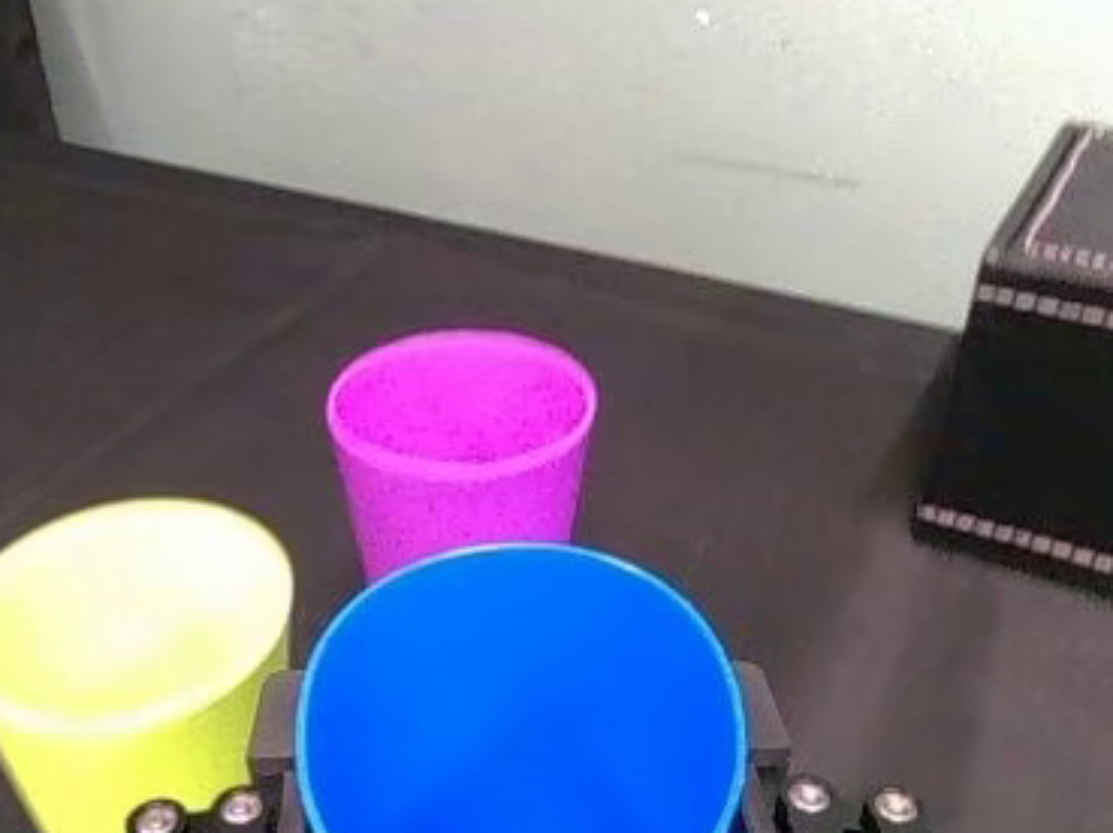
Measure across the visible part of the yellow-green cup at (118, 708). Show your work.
Actual size ≈ 5.8 cm
Endpoints: (7, 773), (291, 609)
Size in pixels = sqrt((291 - 7)^2 + (773 - 609)^2) = 328 px
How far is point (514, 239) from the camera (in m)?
0.56
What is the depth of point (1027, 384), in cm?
32.1
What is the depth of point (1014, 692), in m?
0.31
